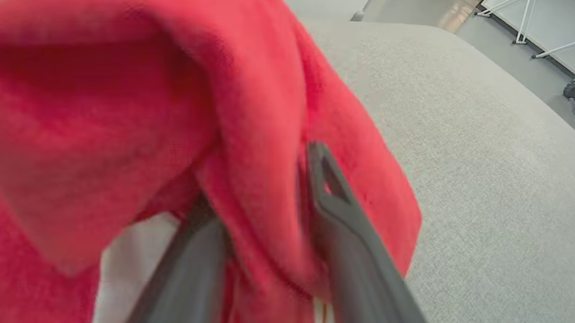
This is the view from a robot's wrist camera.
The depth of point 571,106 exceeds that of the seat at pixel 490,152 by 218.7 centimetres.
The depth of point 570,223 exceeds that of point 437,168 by 6.9 centimetres.
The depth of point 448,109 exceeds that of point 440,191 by 14.2 centimetres.
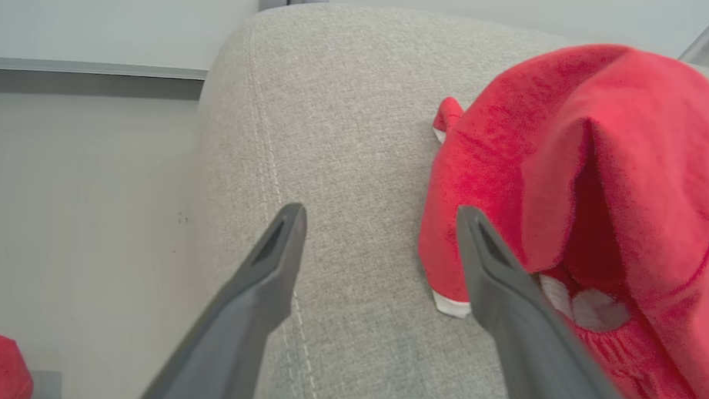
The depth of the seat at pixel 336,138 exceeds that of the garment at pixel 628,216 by 11.4 centimetres.
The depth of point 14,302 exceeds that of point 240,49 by 12.7 centimetres.
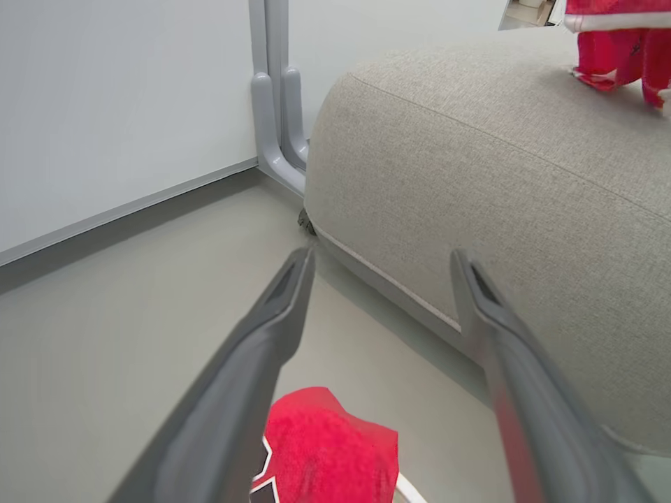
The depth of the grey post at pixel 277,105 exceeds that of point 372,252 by 21.8 centimetres.
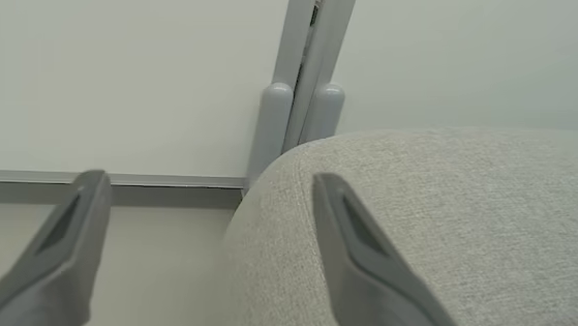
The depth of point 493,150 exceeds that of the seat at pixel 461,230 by 7.7 centimetres.
